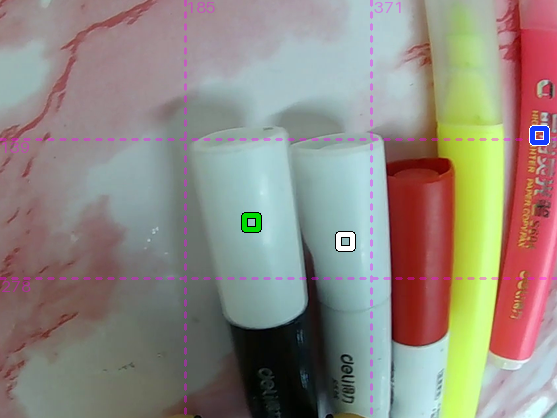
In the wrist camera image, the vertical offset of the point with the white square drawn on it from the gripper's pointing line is 43 millimetres up.
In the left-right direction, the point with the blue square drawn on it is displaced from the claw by 77 millimetres to the right.
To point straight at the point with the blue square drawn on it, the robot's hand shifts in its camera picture up.
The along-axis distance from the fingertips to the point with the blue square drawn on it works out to 29 millimetres.
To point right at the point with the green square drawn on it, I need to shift 3 millimetres to the right and 50 millimetres up.
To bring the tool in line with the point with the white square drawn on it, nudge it right.
